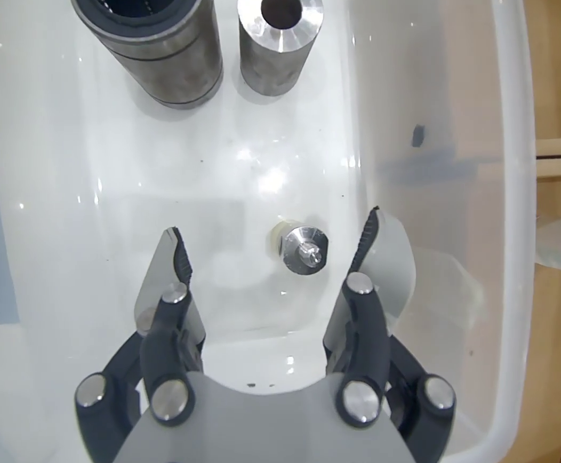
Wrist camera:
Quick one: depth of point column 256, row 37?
Around 4.2 inches.

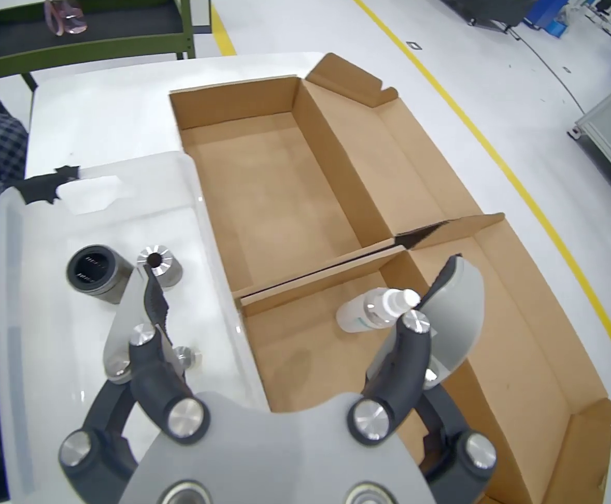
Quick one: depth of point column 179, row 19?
Around 31.7 inches.

